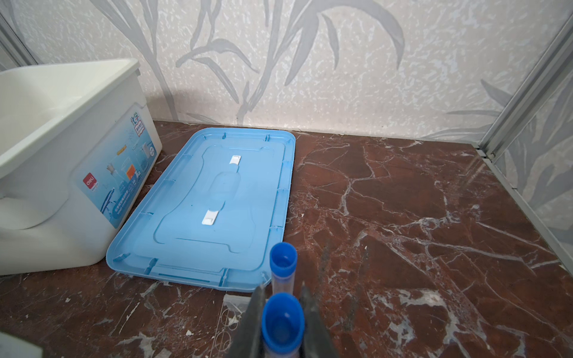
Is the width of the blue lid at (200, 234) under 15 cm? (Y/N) N.
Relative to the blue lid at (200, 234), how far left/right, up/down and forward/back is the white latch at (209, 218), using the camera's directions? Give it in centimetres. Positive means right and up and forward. 0.9, 2.0, 1.8
